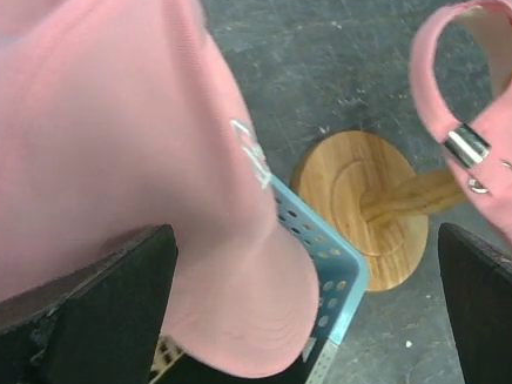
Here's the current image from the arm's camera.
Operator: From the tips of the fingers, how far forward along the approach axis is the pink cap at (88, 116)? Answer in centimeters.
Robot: The pink cap at (88, 116) is 2.0cm ahead.
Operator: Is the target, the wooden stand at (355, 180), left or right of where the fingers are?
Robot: Right for the wooden stand at (355, 180).
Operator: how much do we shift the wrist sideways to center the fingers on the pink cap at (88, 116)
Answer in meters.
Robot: From here, 0.064m to the left.
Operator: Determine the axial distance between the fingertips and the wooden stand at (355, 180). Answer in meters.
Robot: That'd be 0.188m.
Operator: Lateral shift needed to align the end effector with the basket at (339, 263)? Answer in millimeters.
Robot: Approximately 25mm to the right.
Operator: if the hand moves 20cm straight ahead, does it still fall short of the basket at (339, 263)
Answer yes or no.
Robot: no
